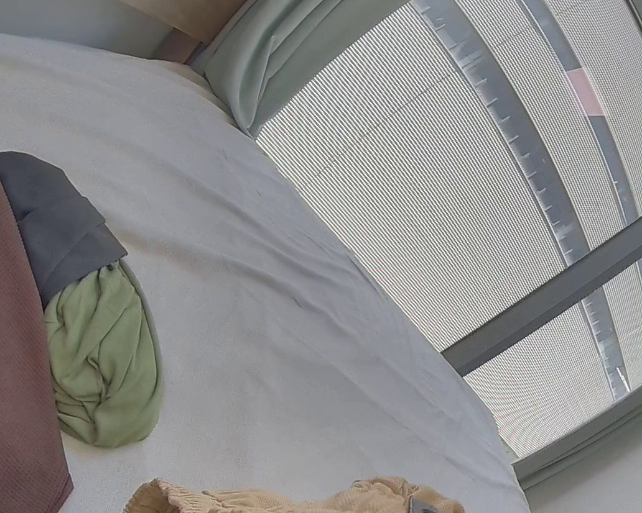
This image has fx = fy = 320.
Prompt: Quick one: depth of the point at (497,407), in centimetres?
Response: About 140.6 centimetres

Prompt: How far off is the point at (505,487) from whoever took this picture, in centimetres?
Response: About 75.3 centimetres

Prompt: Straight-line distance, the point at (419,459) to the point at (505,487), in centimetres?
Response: About 60.8 centimetres

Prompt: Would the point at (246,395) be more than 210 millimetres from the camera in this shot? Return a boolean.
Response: True

